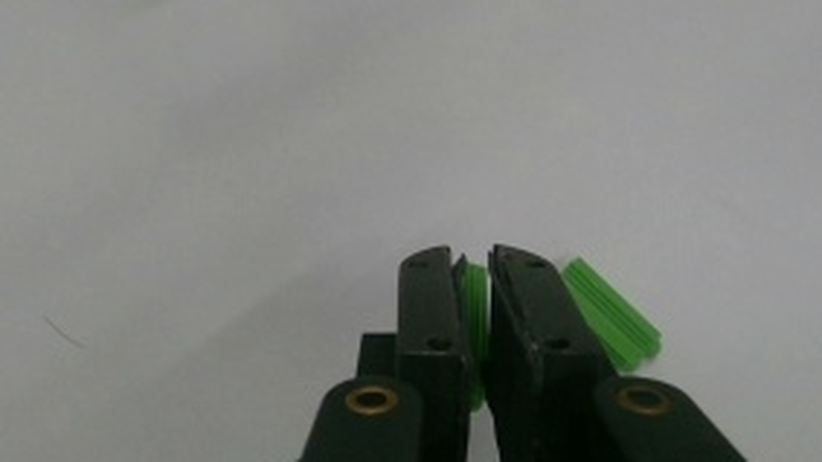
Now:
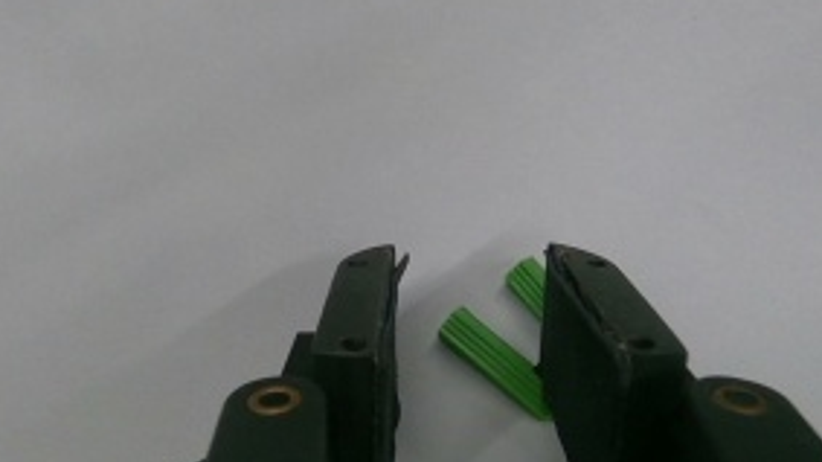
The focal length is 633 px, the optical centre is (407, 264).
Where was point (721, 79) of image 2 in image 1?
[730, 86]
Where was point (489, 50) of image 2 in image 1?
[526, 73]
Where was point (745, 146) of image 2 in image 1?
[756, 144]
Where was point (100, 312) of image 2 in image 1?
[219, 323]
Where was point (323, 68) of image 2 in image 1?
[384, 98]
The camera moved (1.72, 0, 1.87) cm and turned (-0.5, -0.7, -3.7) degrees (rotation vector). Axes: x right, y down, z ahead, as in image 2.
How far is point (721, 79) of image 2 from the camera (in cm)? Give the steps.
Same point in image 1: (730, 86)
Lens distortion: small
With the camera's turn undone = (730, 86) rotated by (0.5, 0.7, 3.7) degrees = (752, 101)
Shift in x = 752 - 721 = 31 px
Pixels from centre = 752 - 407 = 345 px
Depth = (focal length * move right - pixels from centre * move ahead) / shift = (633 * 1.72 - 345 * 1.87) / 31 = (1088.76 - 645.15) / 31 = 443.61 / 31 = 14.3 cm
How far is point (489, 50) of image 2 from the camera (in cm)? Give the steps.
Same point in image 1: (526, 73)
Lens distortion: small
With the camera's turn undone = (526, 73) rotated by (0.5, 0.7, 3.7) degrees = (547, 75)
Shift in x = 547 - 489 = 58 px
Pixels from centre = 547 - 407 = 140 px
Depth = (focal length * move right - pixels from centre * move ahead) / shift = (633 * 1.72 - 140 * 1.87) / 58 = (1088.76 - 261.8) / 58 = 826.96 / 58 = 14.3 cm
